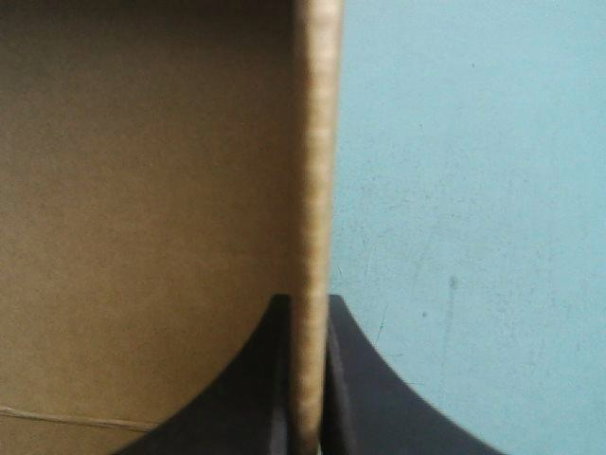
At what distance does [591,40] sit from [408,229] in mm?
289

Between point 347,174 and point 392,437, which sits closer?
point 392,437

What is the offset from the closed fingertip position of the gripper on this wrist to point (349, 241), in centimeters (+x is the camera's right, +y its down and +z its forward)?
(4.0, -0.1, 27.7)

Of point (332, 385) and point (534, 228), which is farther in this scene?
point (534, 228)

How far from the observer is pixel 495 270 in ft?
1.324

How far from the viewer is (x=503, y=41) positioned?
1.553 feet

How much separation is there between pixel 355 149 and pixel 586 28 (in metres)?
0.285

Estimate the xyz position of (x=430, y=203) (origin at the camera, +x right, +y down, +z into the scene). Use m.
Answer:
(0.115, -0.002, 0.416)

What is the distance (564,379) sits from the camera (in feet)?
1.251

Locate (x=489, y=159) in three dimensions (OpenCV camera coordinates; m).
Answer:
(0.173, -0.042, 0.434)

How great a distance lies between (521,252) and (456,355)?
108 mm

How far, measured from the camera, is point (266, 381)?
0.079 m

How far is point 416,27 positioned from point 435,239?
8.46 inches

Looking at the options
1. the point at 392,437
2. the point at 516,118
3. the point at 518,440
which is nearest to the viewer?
the point at 392,437

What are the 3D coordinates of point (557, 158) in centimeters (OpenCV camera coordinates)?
(23.9, -4.3, 44.1)

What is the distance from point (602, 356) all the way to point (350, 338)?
1.280 feet

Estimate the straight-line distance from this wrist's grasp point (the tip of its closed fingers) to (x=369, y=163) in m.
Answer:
0.314

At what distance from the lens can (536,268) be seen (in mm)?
407

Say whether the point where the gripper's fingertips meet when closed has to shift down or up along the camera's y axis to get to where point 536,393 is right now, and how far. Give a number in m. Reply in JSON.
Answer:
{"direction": "down", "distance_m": 0.118}

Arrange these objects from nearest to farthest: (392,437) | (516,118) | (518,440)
(392,437) → (518,440) → (516,118)

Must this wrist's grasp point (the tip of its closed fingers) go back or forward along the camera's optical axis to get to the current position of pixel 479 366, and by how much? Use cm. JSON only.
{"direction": "forward", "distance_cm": 25.7}

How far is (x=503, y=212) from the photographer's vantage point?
0.420 metres

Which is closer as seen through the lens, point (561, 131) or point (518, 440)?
point (518, 440)

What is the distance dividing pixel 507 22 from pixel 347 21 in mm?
165

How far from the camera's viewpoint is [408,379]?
37.1 centimetres

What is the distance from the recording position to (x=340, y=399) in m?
0.077

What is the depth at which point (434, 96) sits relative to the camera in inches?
17.65
